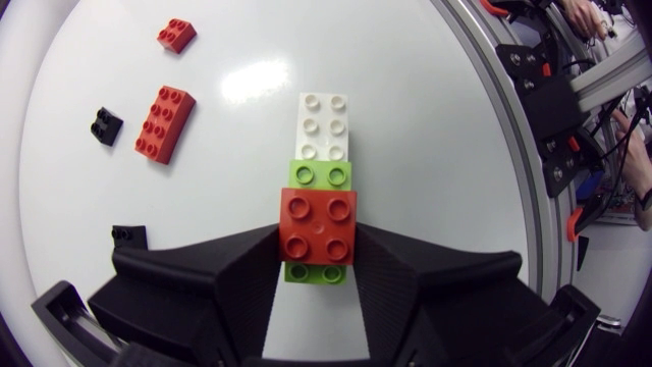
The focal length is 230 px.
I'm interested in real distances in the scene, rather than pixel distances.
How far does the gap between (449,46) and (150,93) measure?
0.320 metres

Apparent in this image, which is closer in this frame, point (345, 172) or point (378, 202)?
point (345, 172)

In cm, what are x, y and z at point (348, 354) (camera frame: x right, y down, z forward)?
(2.9, 16.1, 14.8)

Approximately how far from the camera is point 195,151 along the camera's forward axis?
175mm

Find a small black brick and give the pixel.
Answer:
[104,125]

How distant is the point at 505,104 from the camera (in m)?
0.166

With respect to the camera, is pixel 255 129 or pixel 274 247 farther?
pixel 255 129

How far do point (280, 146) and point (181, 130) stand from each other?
92 millimetres

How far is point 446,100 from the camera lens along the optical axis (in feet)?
0.604

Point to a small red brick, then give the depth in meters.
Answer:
(175, 34), 0.177 meters

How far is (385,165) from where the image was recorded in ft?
0.572

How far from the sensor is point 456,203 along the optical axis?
0.169 metres

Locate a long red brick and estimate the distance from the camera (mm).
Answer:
[163, 122], 160 mm

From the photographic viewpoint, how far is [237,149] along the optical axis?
176 millimetres

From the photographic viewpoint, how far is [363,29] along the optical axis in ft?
0.643

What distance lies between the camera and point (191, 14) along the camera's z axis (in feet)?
0.662

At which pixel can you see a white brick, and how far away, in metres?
(323, 123), 0.135 metres

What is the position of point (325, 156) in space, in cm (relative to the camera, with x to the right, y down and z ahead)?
(0.6, -0.5, 13.0)

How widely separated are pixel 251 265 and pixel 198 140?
151mm

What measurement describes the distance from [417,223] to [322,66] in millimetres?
152
